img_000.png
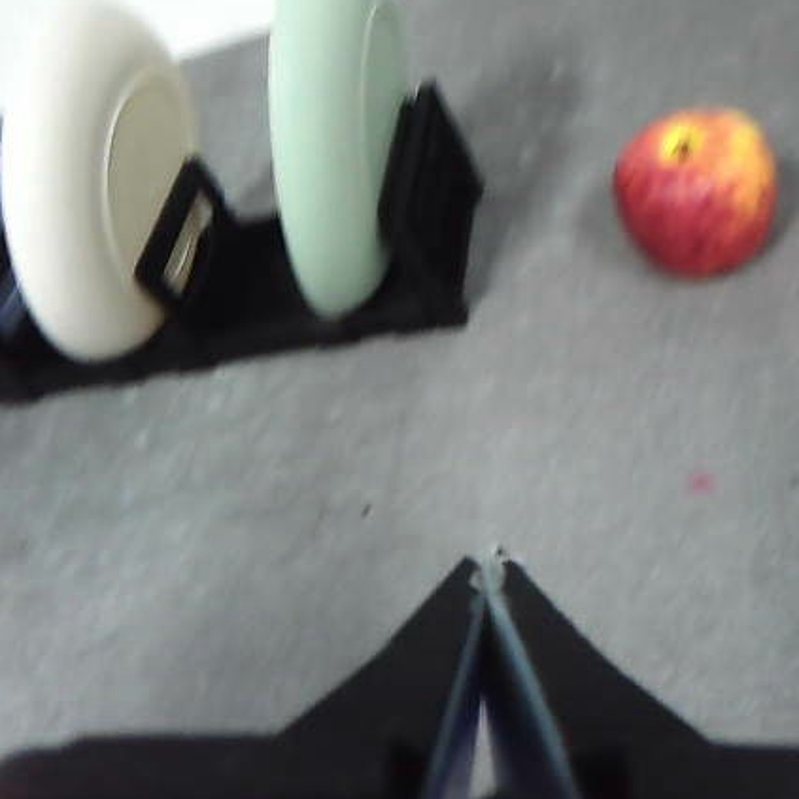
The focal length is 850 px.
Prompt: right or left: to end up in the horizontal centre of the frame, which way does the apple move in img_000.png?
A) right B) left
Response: B)

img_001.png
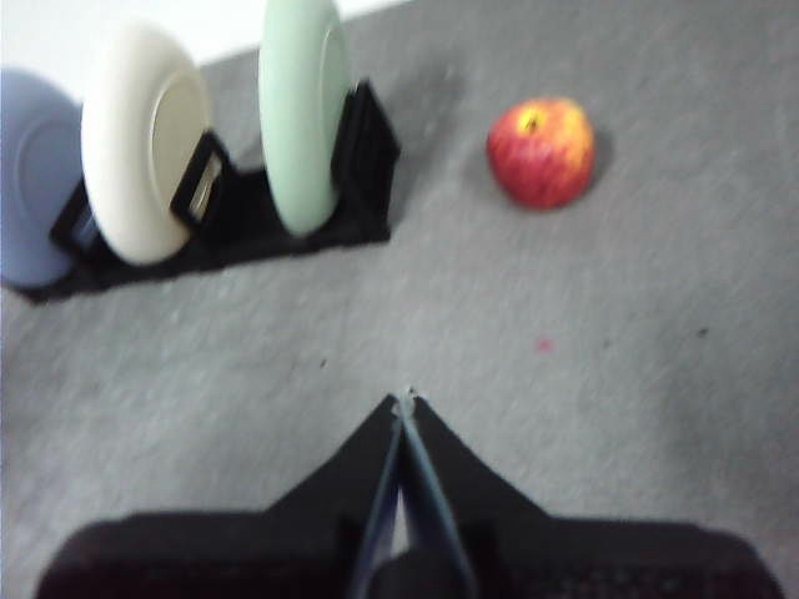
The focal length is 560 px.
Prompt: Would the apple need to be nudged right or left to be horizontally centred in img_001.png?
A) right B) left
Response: B)

